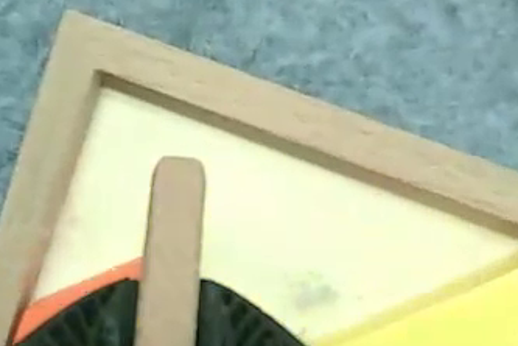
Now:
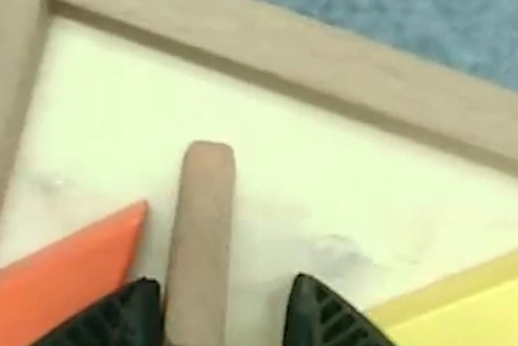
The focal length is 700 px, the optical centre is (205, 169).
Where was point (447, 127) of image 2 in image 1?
[399, 171]
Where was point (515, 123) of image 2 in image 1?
[453, 169]
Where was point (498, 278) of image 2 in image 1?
[450, 300]
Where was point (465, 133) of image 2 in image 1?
[414, 177]
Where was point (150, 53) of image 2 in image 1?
[168, 116]
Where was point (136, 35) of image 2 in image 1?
[157, 100]
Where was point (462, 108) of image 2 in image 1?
[410, 157]
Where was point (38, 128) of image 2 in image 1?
[79, 174]
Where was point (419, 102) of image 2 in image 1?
[376, 151]
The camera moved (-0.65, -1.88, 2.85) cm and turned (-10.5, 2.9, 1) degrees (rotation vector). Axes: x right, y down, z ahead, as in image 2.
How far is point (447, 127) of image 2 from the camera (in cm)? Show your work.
Match in image 1: (399, 171)
Lens distortion: small
Without the rotation = (399, 171) rotated by (10.5, -2.9, -1) degrees = (363, 39)
Parallax in y = 39 - 127 = -88 px
Pixels from centre = 39 - 169 = -130 px
Depth = (focal length · move down - pixels from centre · move ahead) / parallax = (700 · (-1.88) - (-130) · 2.85) / (-88) = (-1316 - (-370.5)) / (-88) = -945.5 / (-88) = 10.7 cm
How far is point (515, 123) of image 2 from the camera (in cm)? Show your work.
Match in image 1: (453, 169)
Lens distortion: small
Without the rotation = (453, 169) rotated by (10.5, -2.9, -1) degrees = (416, 36)
Parallax in x = 416 - 515 = -99 px
Pixels from centre = 416 - 205 = 211 px
Depth = (focal length · move right - pixels from centre · move ahead) / parallax = (700 · (-0.65) - 211 · 2.85) / (-99) = (-455 - 601.35) / (-99) = -1056.35 / (-99) = 10.7 cm
